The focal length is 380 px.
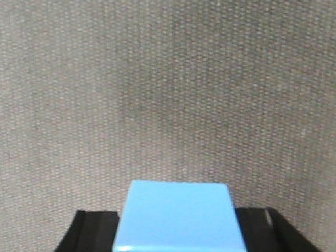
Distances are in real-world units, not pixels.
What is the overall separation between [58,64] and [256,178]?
0.103m

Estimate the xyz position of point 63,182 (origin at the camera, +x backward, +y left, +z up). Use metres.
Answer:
(-0.185, 0.050, -0.027)

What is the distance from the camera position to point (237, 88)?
167mm

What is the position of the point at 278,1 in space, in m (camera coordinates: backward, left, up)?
(-0.156, -0.044, 0.050)

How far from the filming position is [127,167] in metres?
0.179

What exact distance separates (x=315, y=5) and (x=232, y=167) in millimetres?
76

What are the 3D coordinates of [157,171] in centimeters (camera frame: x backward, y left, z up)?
(-17.9, 0.5, -2.1)

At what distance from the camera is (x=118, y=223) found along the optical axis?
10.1 centimetres

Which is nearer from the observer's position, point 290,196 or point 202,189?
point 202,189

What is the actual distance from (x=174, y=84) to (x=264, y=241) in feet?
0.303

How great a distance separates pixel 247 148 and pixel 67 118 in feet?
0.274

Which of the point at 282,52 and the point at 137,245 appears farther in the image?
the point at 282,52

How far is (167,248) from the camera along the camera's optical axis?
80 millimetres

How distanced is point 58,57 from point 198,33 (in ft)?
0.204

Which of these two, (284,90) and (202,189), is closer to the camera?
(202,189)

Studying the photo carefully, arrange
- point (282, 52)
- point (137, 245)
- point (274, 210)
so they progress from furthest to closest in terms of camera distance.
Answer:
point (282, 52), point (274, 210), point (137, 245)

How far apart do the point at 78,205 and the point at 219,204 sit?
0.105 m

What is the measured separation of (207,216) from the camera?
3.63 inches

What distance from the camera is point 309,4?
15.5 centimetres

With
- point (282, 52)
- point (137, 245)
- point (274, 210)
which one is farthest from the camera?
point (282, 52)

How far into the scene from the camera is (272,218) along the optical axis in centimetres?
10.0

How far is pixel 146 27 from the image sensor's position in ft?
0.541

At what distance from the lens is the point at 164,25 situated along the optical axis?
0.538 ft
